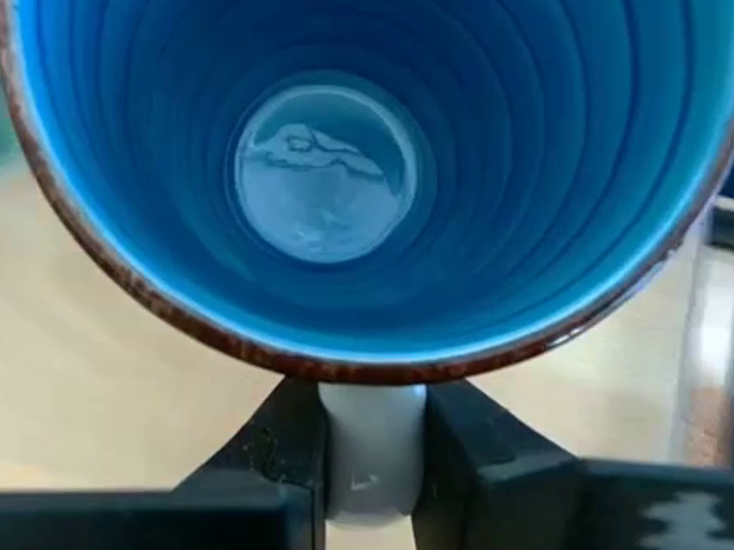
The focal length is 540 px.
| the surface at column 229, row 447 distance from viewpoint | 2.6 in |
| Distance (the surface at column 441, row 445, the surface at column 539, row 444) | 0.5 in |
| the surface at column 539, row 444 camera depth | 2.8 in |
